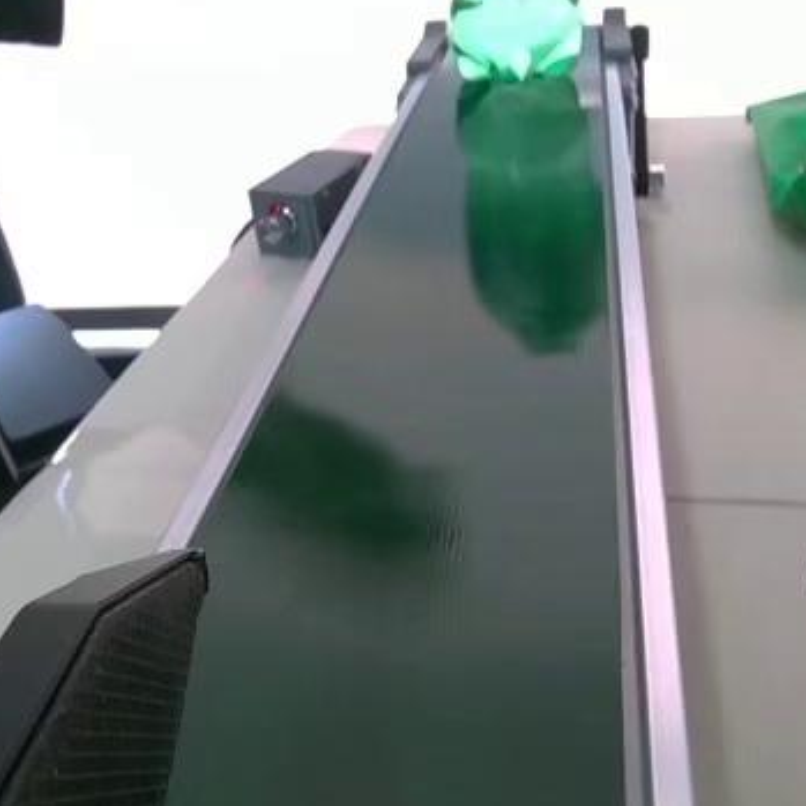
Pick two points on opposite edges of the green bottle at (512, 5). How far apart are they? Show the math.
True span ≈ 5.8 cm
Endpoints: (453, 7), (575, 4)
Span in pixels = √((575 - 453)² + (7 - 4)²) = 122 px
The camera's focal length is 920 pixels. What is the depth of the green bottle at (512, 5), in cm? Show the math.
Distance from the camera = focal length · true span / span in pixels = 920 · 5.8 / 122 = 43.7 cm
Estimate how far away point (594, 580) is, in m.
0.156
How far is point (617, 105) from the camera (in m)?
0.379
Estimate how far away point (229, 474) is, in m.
0.190
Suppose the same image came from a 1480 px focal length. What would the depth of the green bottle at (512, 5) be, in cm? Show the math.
Distance from the camera = focal length · true span / span in pixels = 1480 · 5.8 / 122 = 70.4 cm
